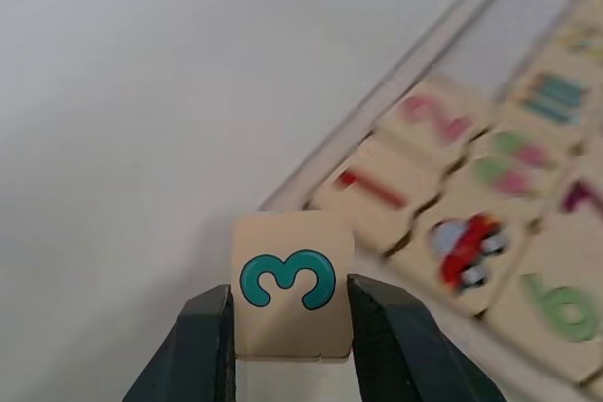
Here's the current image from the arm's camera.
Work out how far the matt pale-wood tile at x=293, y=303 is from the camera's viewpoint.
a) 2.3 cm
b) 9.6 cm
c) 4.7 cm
b)
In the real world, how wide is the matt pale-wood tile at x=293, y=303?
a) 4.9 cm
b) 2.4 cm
b)
